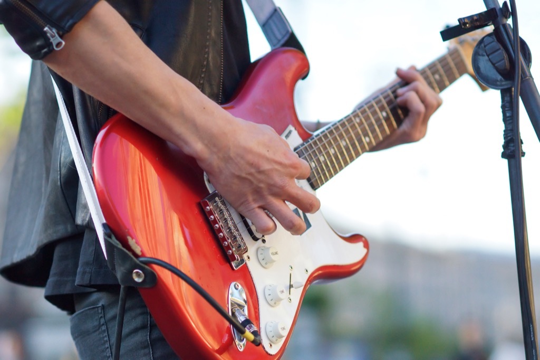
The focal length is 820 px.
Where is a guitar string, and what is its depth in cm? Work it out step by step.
Position in the image: (363, 126)
Opposite edges: (220, 212), (457, 53)
Size in the image = sqrt((457 - 220)^2 + (212 - 53)^2) = 285 px
Real size ≈ 40.0 cm
Distance from the camera = focal length * real size / size in the image = 820 * 40.0 / 285 = 115.1 cm
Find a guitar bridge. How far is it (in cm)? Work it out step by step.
Position in the image: (225, 228)
Opposite edges: (209, 195), (241, 265)
Size in the image = sqrt((241 - 209)^2 + (265 - 195)^2) = 77 px
Real size ≈ 7.7 cm
Distance from the camera = focal length * real size / size in the image = 820 * 7.7 / 77 = 82.0 cm
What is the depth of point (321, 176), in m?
0.976
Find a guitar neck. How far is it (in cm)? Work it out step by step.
Position in the image: (371, 122)
Opposite edges: (308, 179), (462, 55)
Size in the image = sqrt((462 - 308)^2 + (179 - 55)^2) = 198 px
Real size ≈ 25.9 cm
Distance from the camera = focal length * real size / size in the image = 820 * 25.9 / 198 = 107.3 cm
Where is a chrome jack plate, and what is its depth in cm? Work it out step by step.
Position in the image: (241, 305)
Opposite edges: (236, 282), (239, 350)
Size in the image = sqrt((239 - 236)^2 + (350 - 282)^2) = 68 px
Real size ≈ 6.6 cm
Distance from the camera = focal length * real size / size in the image = 820 * 6.6 / 68 = 79.6 cm
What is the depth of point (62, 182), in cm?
85.7
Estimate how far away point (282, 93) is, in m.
0.946
